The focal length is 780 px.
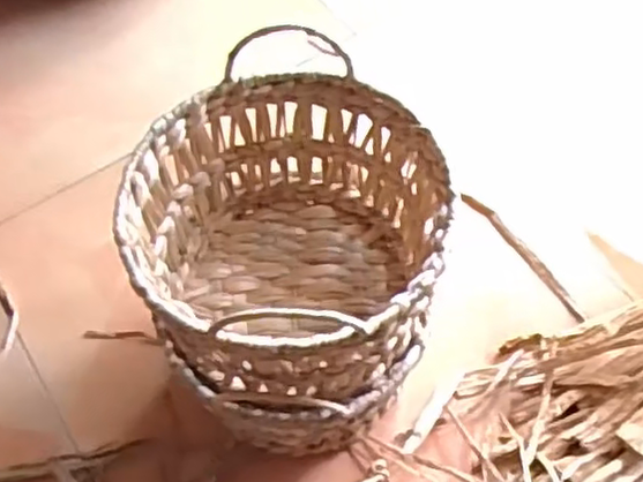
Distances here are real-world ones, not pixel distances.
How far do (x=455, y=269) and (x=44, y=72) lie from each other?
2.122 feet

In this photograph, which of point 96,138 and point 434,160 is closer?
point 434,160

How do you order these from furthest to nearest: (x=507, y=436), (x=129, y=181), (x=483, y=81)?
(x=483, y=81)
(x=507, y=436)
(x=129, y=181)

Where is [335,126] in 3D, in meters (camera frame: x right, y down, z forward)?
(0.012, -0.104, 0.711)

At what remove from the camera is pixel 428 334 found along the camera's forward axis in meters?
0.876

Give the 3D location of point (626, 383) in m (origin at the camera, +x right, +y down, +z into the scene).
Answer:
(0.298, 0.139, 0.784)

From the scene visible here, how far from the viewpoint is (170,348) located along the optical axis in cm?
69.2

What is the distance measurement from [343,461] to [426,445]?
0.085 meters

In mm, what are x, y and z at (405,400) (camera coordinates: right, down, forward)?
(89, 168, 833)

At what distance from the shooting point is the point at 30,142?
3.525ft

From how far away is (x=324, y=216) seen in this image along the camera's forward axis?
2.552ft

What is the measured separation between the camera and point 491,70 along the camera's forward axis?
1120 mm

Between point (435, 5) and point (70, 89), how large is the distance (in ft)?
1.825

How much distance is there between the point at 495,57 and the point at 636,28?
197 millimetres

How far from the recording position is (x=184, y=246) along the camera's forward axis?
2.410 ft

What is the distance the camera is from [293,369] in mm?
602

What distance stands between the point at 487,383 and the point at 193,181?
37.4 centimetres

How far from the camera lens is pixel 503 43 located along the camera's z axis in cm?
114.4

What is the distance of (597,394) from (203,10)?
77.2 centimetres

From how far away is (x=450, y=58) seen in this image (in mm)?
1134

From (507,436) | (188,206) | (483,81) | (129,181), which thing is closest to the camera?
(129,181)

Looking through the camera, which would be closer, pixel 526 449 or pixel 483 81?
pixel 526 449

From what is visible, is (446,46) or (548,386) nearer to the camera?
(548,386)
